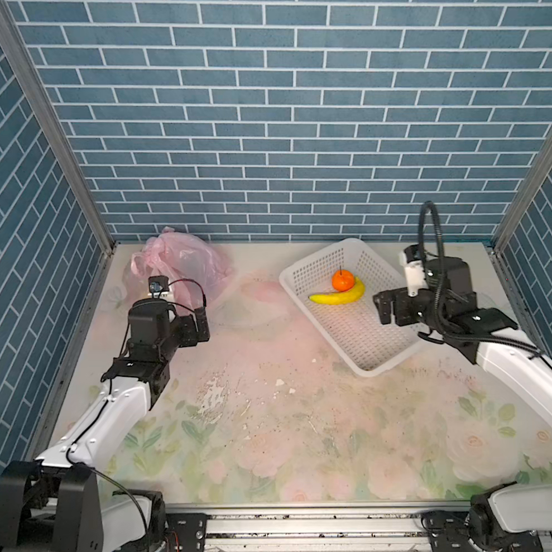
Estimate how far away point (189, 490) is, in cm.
80.7
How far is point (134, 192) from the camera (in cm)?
113.8
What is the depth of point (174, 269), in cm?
103.6
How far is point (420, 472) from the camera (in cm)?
83.1
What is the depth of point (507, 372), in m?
0.554
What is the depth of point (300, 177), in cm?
110.3
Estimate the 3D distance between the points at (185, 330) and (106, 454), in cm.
31.3
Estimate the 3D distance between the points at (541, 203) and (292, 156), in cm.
66.6
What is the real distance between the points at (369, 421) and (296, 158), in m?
0.658
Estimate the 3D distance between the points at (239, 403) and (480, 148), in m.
0.859
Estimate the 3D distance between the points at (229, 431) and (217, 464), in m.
0.070
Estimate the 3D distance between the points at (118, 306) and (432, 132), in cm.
91.8
